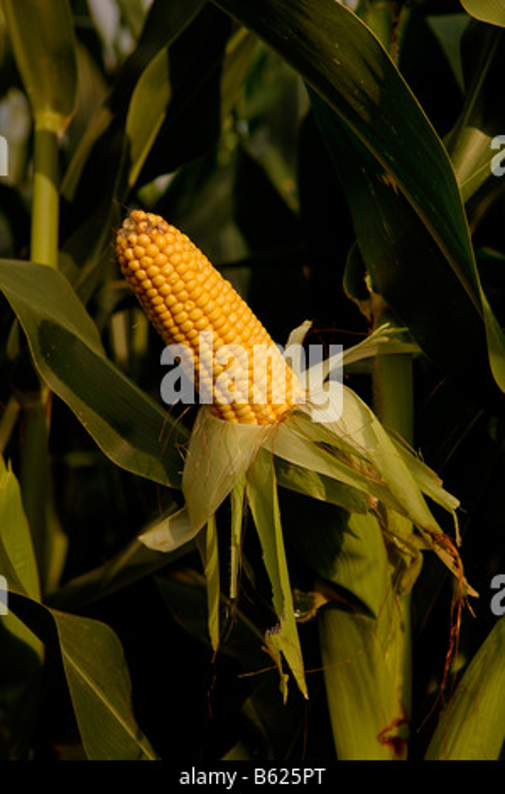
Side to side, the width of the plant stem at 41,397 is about 2.0cm.
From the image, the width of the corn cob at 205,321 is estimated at 5.4cm.
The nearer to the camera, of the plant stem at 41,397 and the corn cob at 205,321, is the corn cob.
